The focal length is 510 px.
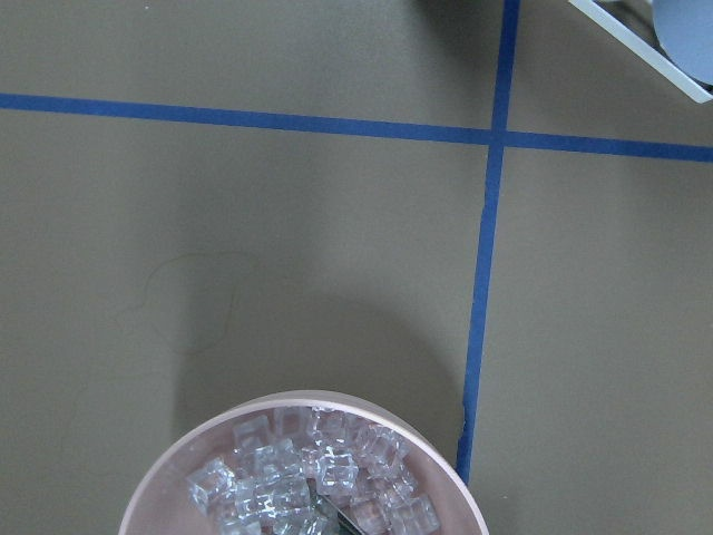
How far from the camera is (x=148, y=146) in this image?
0.35m

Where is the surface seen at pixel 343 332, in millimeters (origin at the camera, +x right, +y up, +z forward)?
(-10, -46, 354)

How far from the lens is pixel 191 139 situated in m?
0.35

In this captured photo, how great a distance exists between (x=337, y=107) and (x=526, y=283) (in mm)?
173

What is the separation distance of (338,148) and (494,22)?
0.424ft

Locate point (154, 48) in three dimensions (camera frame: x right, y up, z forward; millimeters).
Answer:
(-135, 144, 341)

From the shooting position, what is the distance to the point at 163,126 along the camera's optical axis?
34.6cm

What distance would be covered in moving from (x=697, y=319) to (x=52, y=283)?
1.448 ft

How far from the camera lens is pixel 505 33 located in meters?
0.33

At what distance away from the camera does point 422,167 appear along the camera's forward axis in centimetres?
34.3

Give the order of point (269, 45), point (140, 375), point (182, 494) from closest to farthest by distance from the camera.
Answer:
point (182, 494), point (269, 45), point (140, 375)

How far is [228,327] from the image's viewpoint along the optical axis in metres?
0.36

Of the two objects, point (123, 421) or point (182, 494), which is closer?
point (182, 494)

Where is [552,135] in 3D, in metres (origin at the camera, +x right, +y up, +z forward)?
(0.127, 0.086, 0.338)

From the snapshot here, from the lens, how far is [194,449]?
0.976 ft

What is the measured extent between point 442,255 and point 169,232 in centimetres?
18.6

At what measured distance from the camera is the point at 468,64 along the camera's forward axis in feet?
1.10

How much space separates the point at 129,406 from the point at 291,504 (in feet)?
0.44

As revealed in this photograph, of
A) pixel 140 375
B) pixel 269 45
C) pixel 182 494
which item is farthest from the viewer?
pixel 140 375

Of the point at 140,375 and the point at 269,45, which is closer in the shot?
the point at 269,45

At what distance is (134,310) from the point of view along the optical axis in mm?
357

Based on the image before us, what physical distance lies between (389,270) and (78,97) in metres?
0.24

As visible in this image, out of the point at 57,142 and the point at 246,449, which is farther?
the point at 57,142
